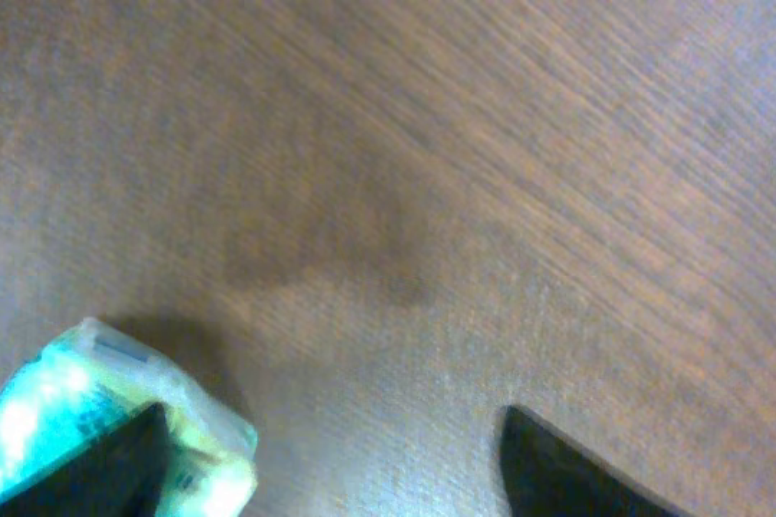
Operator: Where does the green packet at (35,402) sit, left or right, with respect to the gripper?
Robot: left
